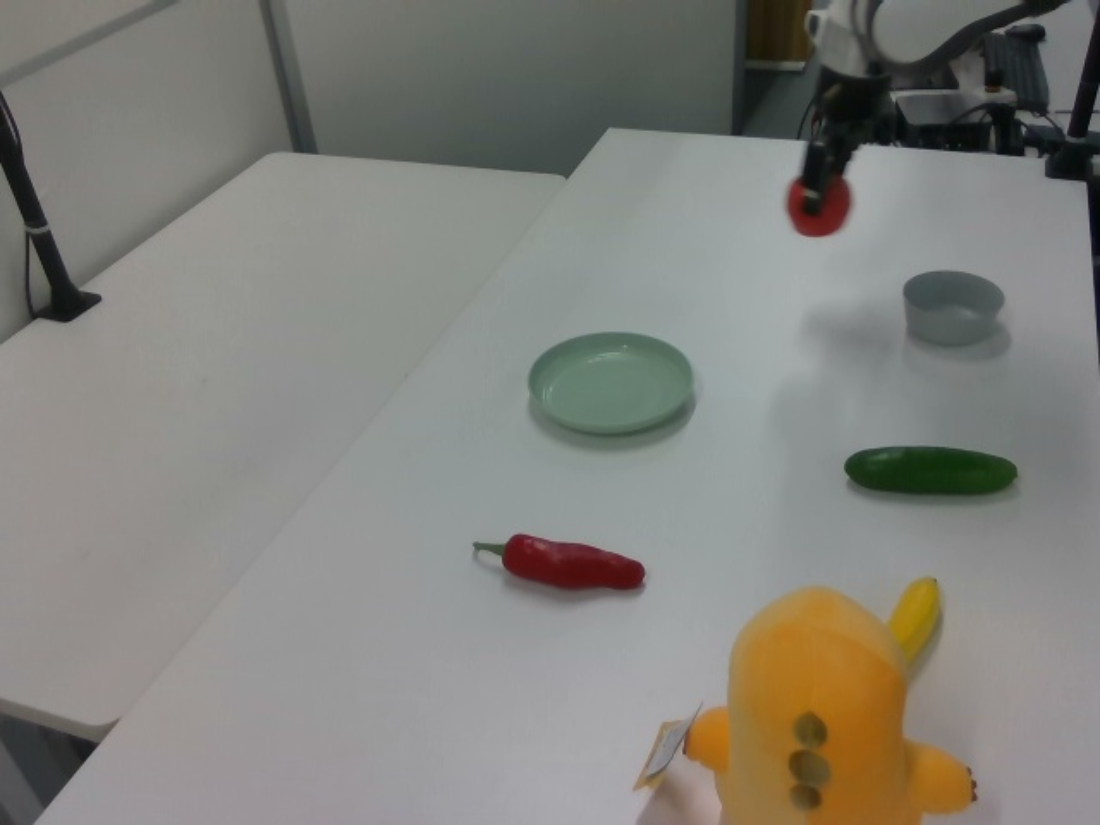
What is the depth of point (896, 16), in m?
0.981
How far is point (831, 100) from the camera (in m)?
1.171
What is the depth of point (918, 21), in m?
0.971
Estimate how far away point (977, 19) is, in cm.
95.0
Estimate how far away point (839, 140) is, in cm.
120.9
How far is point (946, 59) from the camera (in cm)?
98.8
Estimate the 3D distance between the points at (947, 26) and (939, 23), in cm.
0.8
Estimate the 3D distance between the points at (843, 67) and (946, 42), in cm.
17.2
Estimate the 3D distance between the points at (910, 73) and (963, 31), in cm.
6.4
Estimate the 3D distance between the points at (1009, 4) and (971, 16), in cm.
3.3
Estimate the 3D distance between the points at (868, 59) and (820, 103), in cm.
7.8
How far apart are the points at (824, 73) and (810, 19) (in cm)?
7.5
